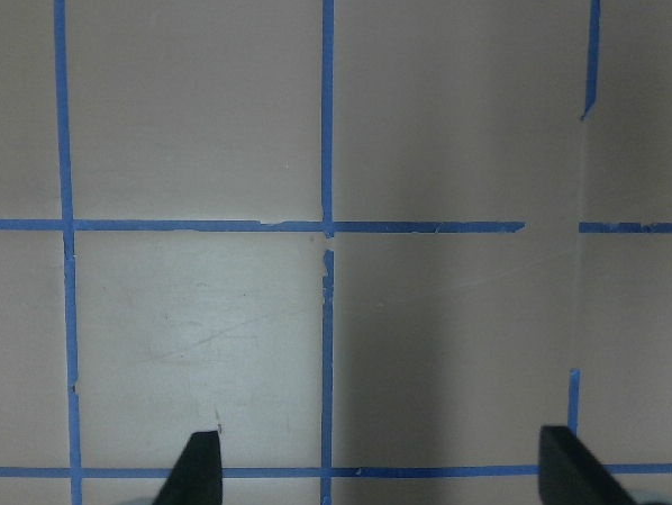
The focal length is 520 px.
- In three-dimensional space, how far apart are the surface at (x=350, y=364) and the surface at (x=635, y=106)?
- They're about 14.1 inches apart.
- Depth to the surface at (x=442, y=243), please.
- Approximately 19.2 inches.
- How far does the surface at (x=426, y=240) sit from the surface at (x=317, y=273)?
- About 4.2 inches.
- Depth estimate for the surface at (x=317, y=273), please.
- It's roughly 19.2 inches from the lens.
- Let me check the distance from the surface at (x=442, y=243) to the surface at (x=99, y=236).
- It comes to 12.5 inches.
